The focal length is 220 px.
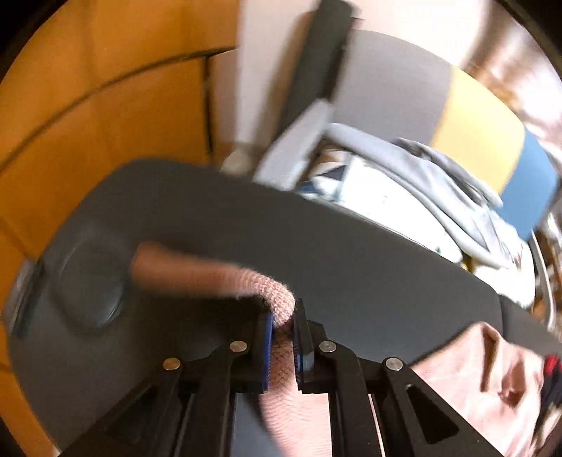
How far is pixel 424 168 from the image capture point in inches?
19.52

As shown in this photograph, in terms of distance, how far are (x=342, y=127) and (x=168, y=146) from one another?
2.058ft

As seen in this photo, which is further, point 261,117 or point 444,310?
point 261,117

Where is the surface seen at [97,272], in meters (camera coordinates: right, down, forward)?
(-0.238, 0.037, 0.205)

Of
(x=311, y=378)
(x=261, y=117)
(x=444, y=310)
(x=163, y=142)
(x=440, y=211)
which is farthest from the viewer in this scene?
(x=261, y=117)

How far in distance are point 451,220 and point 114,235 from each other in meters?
0.77

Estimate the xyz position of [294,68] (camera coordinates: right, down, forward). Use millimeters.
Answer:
(57, -710, 657)

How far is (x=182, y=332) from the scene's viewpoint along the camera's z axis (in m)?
0.18

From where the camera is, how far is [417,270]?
10.23 inches

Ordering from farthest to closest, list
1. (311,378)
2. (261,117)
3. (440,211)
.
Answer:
(261,117) → (440,211) → (311,378)

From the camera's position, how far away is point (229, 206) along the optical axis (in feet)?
0.92

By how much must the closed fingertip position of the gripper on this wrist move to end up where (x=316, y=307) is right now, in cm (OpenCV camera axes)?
(3.7, 2.9, 8.2)

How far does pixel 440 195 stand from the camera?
479 mm

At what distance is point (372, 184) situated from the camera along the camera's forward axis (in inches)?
19.45

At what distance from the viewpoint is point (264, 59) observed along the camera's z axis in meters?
0.79

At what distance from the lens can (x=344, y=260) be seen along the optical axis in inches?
9.86

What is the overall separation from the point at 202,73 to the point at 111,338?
0.90 m

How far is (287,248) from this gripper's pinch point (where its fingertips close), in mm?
125

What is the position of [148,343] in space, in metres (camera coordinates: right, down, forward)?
(-0.134, 0.101, 0.172)

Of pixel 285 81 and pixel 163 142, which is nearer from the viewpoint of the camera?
pixel 163 142

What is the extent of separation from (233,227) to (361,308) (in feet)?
0.58

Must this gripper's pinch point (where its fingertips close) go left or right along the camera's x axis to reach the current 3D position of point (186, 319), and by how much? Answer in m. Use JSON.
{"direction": "left", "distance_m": 0.093}

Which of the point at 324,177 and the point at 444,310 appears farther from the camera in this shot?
the point at 324,177

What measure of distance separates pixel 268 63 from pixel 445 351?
124.1cm

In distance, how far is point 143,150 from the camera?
58.9 cm

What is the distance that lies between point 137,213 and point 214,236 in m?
0.13

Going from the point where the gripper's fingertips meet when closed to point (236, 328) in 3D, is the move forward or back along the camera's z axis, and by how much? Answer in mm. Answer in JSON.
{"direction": "forward", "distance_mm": 63}
